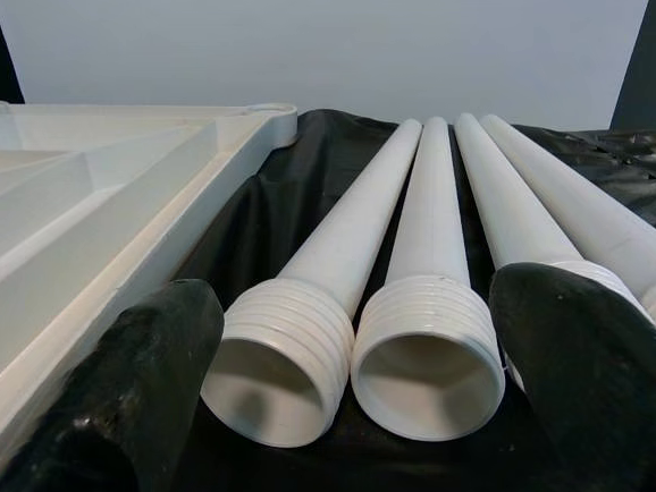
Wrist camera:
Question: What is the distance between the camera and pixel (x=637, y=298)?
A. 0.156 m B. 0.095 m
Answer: A

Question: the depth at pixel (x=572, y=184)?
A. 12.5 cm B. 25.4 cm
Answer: B

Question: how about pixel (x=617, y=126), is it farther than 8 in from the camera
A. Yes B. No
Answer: A

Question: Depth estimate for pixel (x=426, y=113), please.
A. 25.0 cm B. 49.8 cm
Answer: B

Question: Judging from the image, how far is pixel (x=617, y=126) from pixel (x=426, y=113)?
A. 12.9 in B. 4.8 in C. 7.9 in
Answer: C

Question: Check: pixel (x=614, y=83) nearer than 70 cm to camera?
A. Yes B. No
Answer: A

